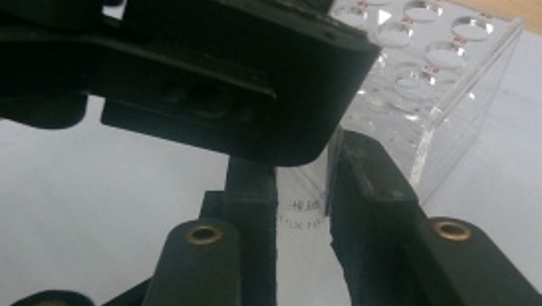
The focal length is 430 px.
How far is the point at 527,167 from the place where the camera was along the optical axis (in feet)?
0.742

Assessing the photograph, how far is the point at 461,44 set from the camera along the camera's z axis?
0.181 metres

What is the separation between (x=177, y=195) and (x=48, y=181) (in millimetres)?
75

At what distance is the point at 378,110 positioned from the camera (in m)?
0.170

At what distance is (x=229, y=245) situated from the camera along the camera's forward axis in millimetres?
71

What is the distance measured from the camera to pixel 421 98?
0.162m

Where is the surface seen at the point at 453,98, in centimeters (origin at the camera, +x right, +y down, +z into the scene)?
(6.8, -2.0, 16.1)

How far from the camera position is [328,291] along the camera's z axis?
0.614 feet

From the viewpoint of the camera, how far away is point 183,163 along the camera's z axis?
0.794 feet

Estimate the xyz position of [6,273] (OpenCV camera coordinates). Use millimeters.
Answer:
(-125, 57, 201)

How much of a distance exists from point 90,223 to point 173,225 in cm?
4.3

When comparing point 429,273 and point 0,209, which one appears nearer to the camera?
point 429,273

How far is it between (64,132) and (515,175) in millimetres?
258

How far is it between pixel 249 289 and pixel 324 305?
113 mm

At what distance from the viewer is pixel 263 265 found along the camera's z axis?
0.265 feet

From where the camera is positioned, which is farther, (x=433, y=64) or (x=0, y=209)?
(x=0, y=209)

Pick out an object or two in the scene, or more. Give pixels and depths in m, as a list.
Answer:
- tube [302, 223]: 0.100 m

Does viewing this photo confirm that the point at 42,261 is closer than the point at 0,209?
Yes
